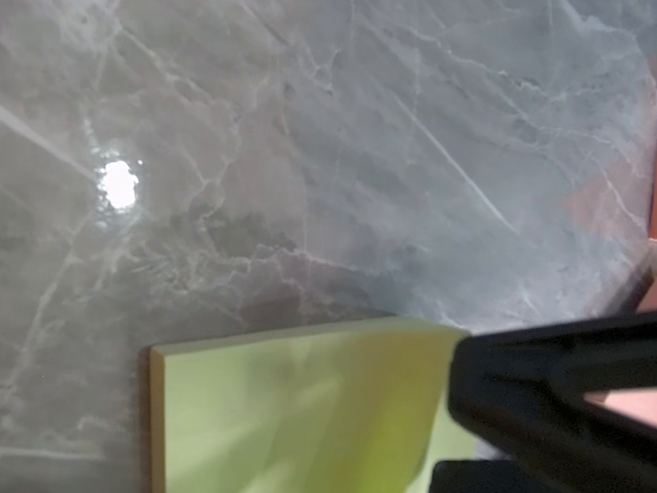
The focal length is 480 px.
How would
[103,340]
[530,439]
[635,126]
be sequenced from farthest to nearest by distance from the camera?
[635,126] → [103,340] → [530,439]

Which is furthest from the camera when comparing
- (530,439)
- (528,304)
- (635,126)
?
(635,126)

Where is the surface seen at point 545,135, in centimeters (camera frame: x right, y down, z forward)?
(7.2, -3.6, 18.7)

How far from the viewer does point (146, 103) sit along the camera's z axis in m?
0.10

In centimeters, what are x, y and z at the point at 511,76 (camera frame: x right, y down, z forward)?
(5.7, -5.2, 17.4)

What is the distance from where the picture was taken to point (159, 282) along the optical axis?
100mm

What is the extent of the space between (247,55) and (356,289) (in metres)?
0.06

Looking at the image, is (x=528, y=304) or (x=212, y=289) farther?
(x=528, y=304)

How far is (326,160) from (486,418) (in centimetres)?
7.3

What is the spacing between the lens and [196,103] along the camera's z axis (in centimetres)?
10.4

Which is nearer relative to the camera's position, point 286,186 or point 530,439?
point 530,439

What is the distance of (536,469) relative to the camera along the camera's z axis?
7.1 centimetres

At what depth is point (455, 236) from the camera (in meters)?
0.16

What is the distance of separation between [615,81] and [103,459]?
0.22 metres

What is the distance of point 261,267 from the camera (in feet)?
0.38

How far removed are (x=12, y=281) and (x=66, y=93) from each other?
3.6cm

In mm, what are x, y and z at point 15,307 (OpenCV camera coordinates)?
(-60, 11, 81)

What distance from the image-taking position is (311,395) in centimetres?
11.7

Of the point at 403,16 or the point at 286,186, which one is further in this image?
the point at 403,16

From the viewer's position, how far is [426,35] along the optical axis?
0.489 ft

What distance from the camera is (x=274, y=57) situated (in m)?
0.12

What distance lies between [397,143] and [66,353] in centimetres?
10.1

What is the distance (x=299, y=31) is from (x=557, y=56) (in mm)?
110
